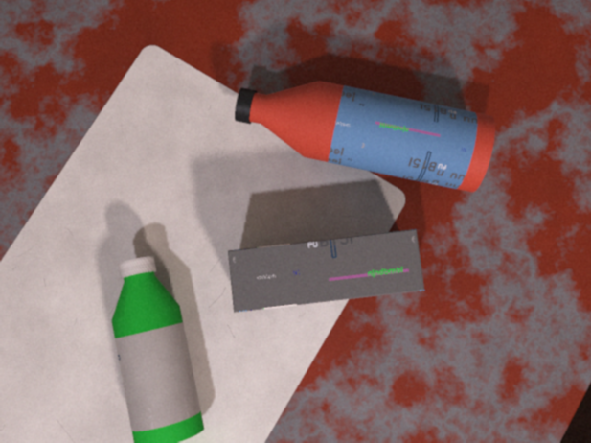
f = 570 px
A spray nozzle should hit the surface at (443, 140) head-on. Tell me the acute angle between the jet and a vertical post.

8 deg

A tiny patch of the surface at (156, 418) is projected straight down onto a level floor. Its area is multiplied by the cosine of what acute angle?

1 deg

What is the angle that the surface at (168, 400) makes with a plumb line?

66 deg

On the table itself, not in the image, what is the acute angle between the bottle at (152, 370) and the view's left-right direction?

77 deg

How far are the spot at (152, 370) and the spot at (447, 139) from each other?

30.3cm

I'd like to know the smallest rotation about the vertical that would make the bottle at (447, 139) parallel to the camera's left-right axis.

12 deg

